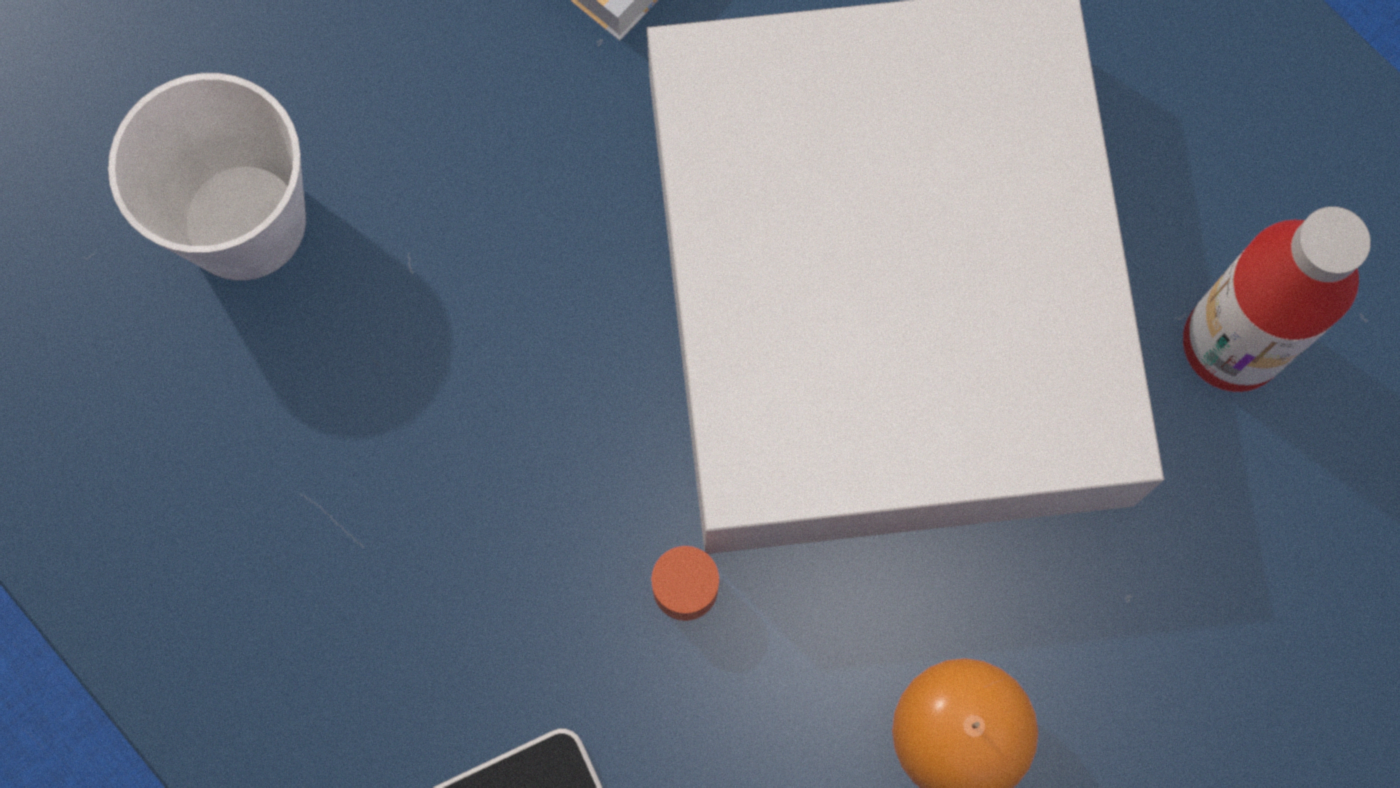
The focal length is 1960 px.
Operator: How far into the scene is the bottle at pixel (1276, 299), counting from the camera, in m?
Robot: 0.88 m
Operator: How far is the cap at pixel (685, 583) from where the picture was taken, in m?
Robot: 0.94 m
Operator: At what distance from the camera does the spot at (674, 187) appear, in m?
Robot: 0.95 m
